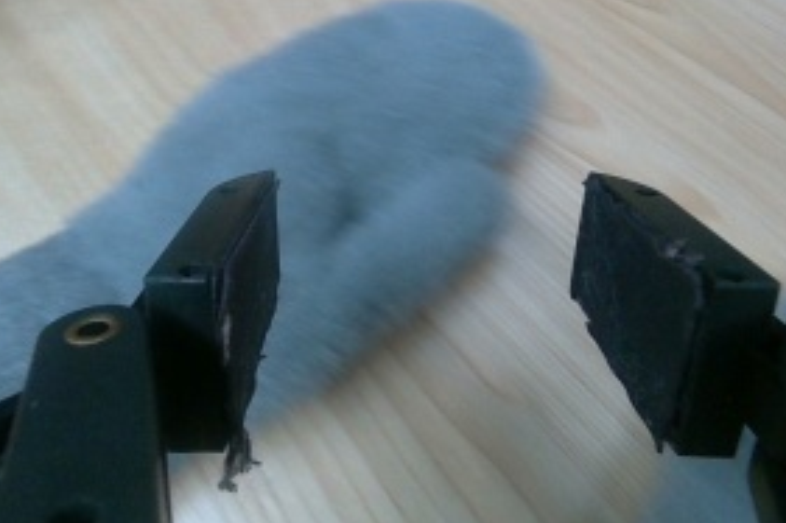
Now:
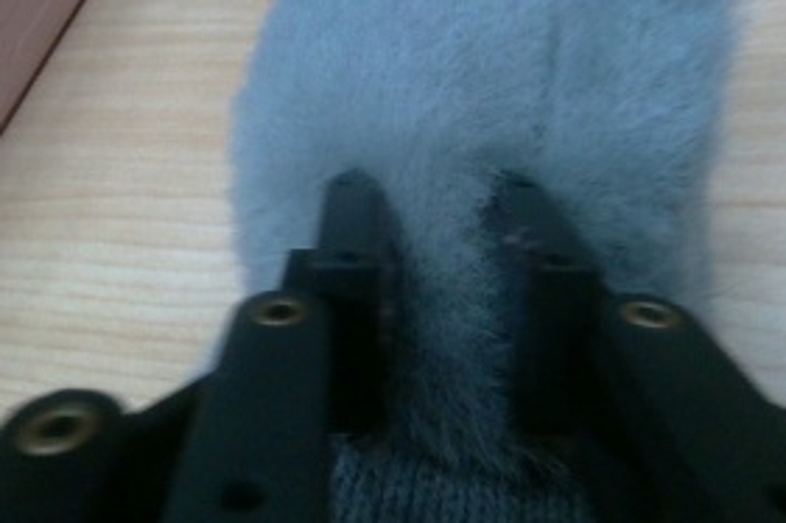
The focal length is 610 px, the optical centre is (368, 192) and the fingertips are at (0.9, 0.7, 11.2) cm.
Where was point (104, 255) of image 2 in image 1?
[100, 41]
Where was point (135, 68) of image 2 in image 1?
out of view
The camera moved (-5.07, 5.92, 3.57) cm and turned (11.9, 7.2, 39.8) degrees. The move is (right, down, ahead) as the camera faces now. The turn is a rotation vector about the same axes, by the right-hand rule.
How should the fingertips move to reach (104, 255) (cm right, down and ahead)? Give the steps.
Match in image 1: (100, 41)
Lens distortion: small
Without the rotation = (100, 41) rotated by (-11.9, -7.2, -39.8) degrees = (13, 402)
Parallax in y = 402 - 255 = 147 px
Pixels from centre = 402 - 192 = 210 px
Depth = (focal length * move down - pixels from centre * move ahead) / parallax = (610 * 5.92 - 210 * 3.57) / 147 = (3611.2 - 749.7) / 147 = 2861.5 / 147 = 19.5 cm
Right of the camera = (x - centre x) * depth / focal length = (104 - 368) * 19.5 / 610 = -8.4 cm
Down from the camera = (y - centre y) * depth / focal length = (255 - 192) * 19.5 / 610 = 2.0 cm
Offset = (right, down, depth) - fingertips = (-8.4, 2.0, 19.5) - (0.9, 0.7, 11.2) = (-9.3, 1.3, 8.3) cm
Between the fingers? no
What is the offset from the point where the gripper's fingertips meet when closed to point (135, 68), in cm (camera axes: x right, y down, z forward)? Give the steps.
Match in image 1: out of view, so can't triangulate
Depth ≈ 25.3 cm
Right of the camera = (x - centre x) * depth / focal length = (135 - 368) * 25.3 / 610 = -9.7 cm
Down from the camera = (y - centre y) * depth / focal length = (68 - 192) * 25.3 / 610 = -5.1 cm
Offset = (right, down, depth) - fingertips = (-9.7, -5.1, 25.3) - (0.9, 0.7, 11.2) = (-10.6, -5.8, 14.1) cm
Between the fingers? no
